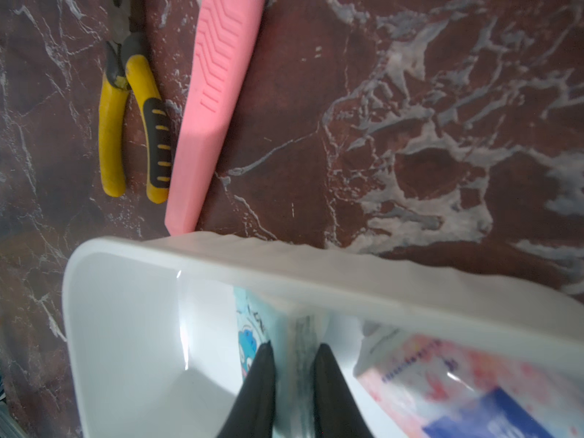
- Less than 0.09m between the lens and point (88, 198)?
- no
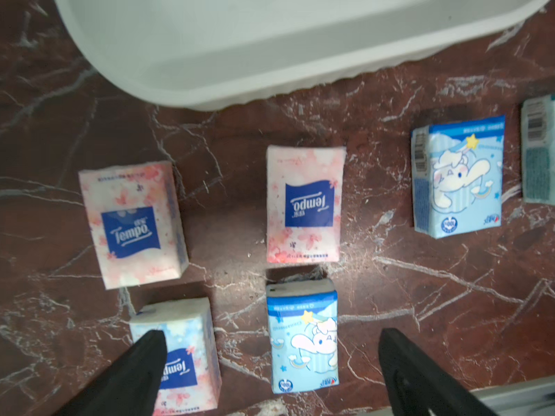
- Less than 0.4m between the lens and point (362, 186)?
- yes
